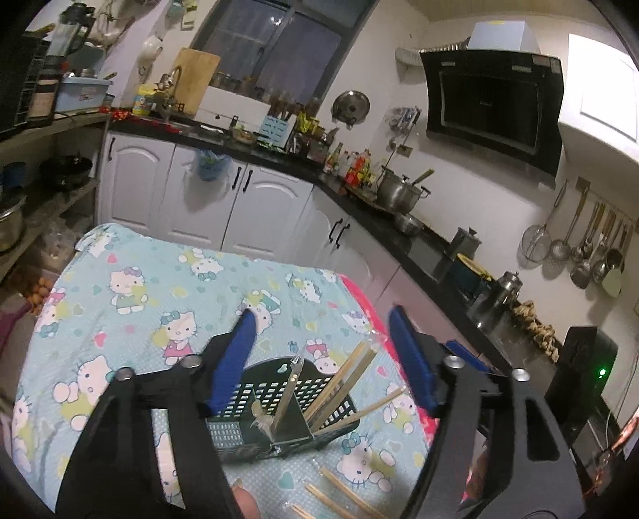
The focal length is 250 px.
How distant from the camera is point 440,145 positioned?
1316 mm

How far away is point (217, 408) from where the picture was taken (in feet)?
0.214

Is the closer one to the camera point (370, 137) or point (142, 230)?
point (142, 230)

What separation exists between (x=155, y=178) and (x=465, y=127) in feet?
5.522

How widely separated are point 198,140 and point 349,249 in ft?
3.021

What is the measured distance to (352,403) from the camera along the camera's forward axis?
0.259 meters

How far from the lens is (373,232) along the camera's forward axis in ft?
2.968

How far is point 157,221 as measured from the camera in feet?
3.893

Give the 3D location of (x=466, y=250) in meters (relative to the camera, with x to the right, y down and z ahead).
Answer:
(0.672, -0.016, 0.985)

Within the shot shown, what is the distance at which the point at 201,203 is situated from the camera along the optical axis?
1232mm

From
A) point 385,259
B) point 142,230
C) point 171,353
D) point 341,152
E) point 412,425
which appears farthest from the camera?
point 341,152

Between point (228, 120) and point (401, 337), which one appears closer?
point (401, 337)

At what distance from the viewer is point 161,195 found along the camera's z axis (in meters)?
1.115

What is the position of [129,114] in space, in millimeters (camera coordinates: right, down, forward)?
(-1008, -741, 849)

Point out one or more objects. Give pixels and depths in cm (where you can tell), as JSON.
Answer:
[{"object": "black perforated plastic utensil caddy", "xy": [272, 403]}, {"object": "light-blue cartoon-cat tablecloth", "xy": [132, 288], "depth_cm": 37.5}]

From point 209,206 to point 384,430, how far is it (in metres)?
1.305

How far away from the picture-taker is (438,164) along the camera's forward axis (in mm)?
1321

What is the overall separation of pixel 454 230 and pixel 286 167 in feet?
3.219
